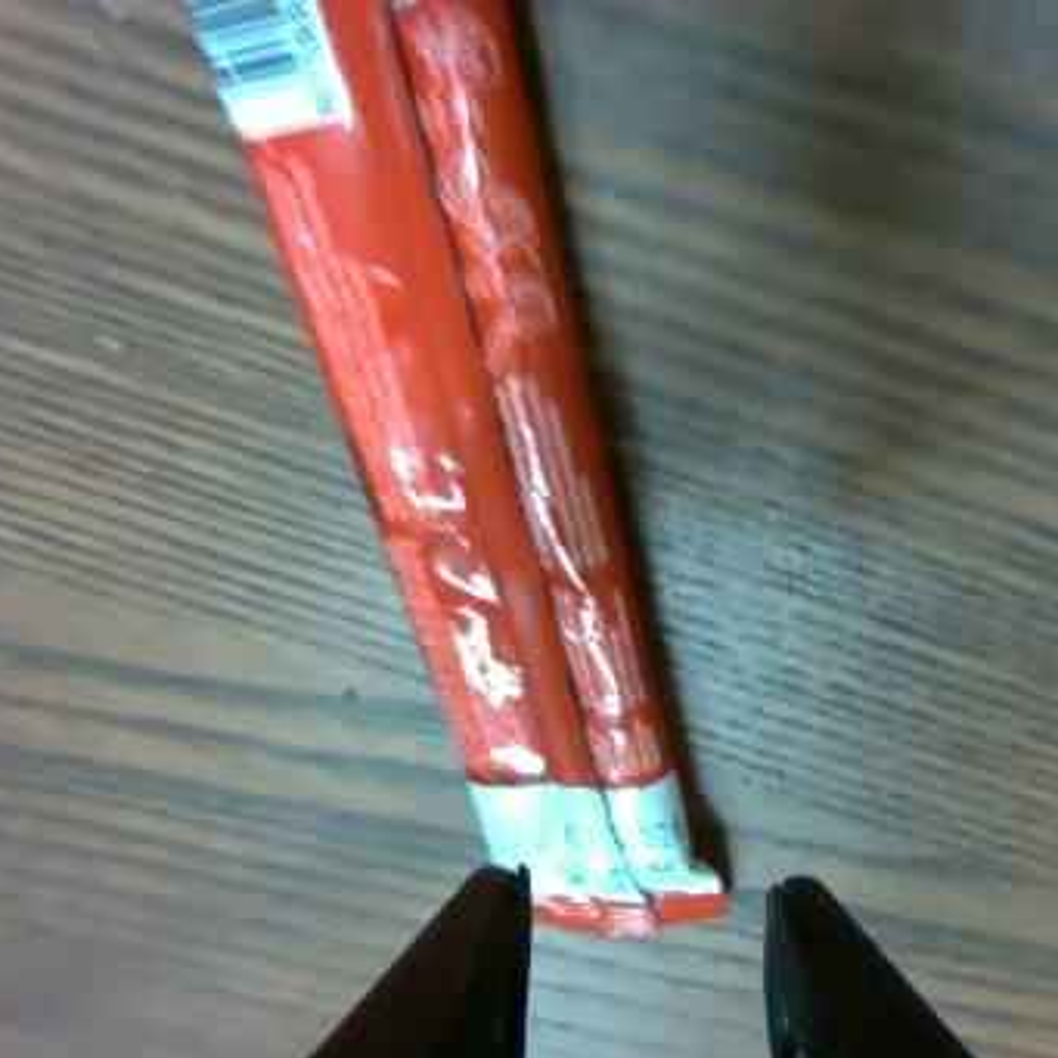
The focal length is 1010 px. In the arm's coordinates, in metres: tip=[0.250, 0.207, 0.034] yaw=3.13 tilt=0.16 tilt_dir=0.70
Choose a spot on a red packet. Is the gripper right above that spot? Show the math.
Red packet: at (404, 197)
Where the gripper would land: (695, 659)
Gap right in the image ≈ -0.029 m
Gap up in the image ≈ 0.059 m
Image right, in the arm's axes = (cos(yaw), sin(yaw)) = (cos(3.13), sin(3.13)) = (-1.000, 0.012)
Image up, in the arm's axes = (-sin(yaw), cos(yaw)) = (-0.012, -1.000)
Move = gap right * image right + gap up * image up = -0.029 * (-1.000, 0.012) + 0.059 * (-0.012, -1.000) = (0.028, -0.059) m
New position = tip + move = (0.250, 0.207) + (0.028, -0.059) = (0.278, 0.148) m
Distance to move = sqrt(0.028^2 + (-0.059)^2) = 0.065 m
Lined up (within 0.02 m)? 0.065 >= 0.02, so no
